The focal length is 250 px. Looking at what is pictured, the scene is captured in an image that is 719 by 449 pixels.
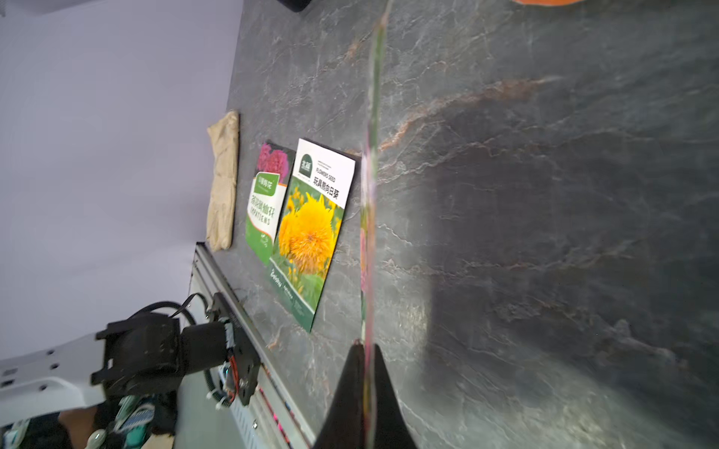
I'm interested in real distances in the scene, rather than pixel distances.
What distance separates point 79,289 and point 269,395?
1.685 ft

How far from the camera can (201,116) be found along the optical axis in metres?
0.561

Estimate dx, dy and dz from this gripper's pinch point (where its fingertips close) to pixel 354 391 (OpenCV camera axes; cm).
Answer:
(-0.2, -0.5, -2.4)

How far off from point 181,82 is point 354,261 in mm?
564

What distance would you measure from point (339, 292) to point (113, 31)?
23.92 inches

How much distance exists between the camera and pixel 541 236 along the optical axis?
12.9cm

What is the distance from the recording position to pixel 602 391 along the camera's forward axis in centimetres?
10.9

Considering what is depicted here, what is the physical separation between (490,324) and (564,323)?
34 mm

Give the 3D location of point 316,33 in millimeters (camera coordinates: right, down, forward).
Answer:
(-54, -206, 301)

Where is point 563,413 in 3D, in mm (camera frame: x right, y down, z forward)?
(95, 85, 118)

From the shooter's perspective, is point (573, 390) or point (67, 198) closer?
point (573, 390)

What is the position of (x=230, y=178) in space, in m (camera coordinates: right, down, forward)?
(-0.238, -0.068, 0.460)

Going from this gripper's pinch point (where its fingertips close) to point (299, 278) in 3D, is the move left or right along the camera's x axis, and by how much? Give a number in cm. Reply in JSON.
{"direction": "left", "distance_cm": 6.9}

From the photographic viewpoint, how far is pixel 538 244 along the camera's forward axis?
0.130 meters

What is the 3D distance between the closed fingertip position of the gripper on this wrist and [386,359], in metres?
0.110

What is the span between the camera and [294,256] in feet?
0.961

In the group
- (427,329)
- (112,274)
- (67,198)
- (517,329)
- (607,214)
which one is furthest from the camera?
(112,274)

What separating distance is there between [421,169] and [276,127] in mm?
256

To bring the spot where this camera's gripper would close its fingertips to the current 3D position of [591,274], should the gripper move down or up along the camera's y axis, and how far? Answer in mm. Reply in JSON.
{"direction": "up", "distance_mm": 27}

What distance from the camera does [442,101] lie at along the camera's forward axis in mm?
175

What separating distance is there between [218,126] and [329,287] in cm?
43.8

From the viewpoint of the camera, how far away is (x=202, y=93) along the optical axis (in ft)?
1.808

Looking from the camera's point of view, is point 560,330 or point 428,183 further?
point 428,183

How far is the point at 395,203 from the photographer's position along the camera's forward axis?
19.7 cm

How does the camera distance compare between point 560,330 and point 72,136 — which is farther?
point 72,136

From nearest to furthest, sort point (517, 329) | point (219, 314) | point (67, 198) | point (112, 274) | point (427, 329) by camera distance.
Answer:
point (517, 329) < point (427, 329) < point (219, 314) < point (67, 198) < point (112, 274)

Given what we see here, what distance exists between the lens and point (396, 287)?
0.190m
